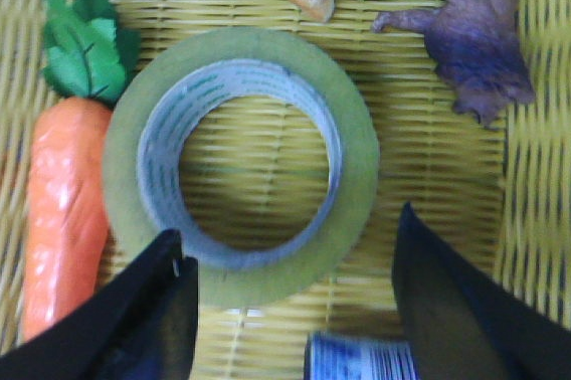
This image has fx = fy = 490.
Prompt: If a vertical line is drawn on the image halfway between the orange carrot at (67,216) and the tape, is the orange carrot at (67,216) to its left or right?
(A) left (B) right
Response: (A)

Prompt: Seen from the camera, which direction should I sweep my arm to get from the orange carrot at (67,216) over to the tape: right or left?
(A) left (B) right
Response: (B)

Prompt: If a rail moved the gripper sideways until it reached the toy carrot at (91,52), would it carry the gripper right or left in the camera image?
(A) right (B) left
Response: (B)

